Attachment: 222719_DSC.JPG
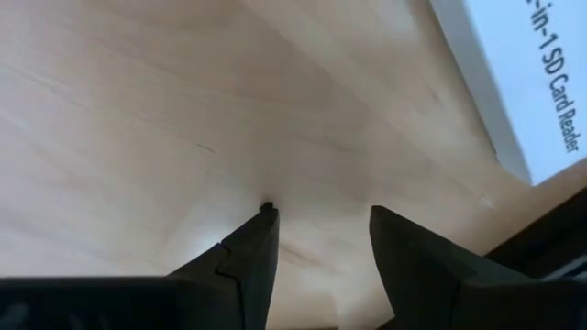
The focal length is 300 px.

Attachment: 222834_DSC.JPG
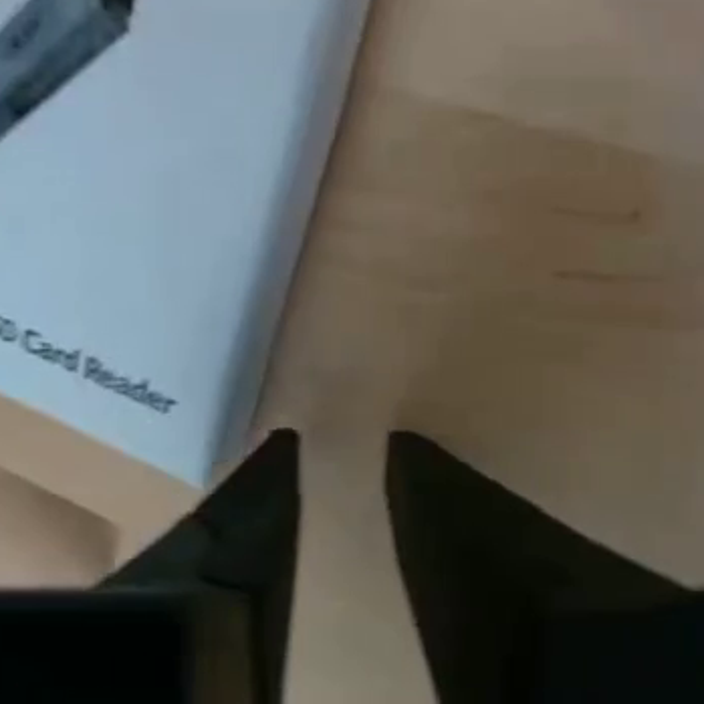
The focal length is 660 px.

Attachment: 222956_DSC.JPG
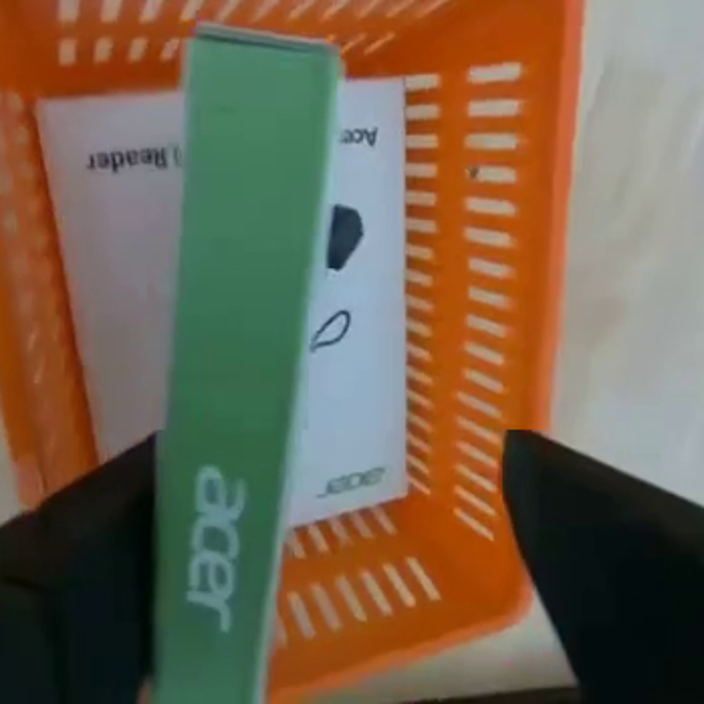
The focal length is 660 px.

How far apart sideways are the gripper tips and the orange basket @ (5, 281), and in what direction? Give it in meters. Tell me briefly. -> Roughly 0.051 metres to the left for the orange basket @ (5, 281).
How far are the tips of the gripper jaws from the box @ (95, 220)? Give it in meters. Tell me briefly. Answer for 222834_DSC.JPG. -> Something like 0.055 metres.
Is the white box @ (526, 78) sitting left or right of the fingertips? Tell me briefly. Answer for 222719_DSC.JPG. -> I'd say right.
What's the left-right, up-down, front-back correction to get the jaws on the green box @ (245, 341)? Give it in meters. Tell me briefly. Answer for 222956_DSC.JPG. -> Looks like 0.014 metres to the left, 0.033 metres up and 0.034 metres back.
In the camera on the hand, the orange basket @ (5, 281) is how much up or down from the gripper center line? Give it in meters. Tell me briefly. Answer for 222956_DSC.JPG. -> Estimate: 0.031 metres up.
